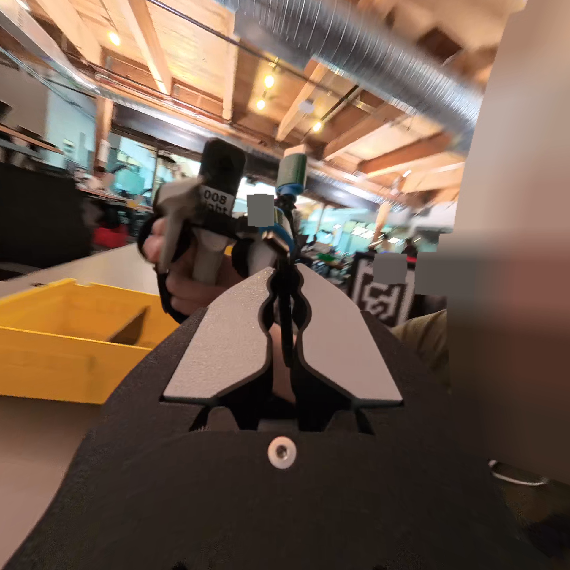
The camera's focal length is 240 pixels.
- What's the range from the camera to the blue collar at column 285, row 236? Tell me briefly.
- About 130 millimeters from the camera.
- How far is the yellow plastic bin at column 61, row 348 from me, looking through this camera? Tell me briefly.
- About 295 millimeters from the camera.
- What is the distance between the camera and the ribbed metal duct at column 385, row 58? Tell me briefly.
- That's 2081 millimeters.
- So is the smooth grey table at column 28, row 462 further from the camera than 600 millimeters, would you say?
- No.
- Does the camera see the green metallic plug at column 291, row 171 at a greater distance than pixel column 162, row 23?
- No.
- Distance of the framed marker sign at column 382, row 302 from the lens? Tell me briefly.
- It's 774 millimeters away.
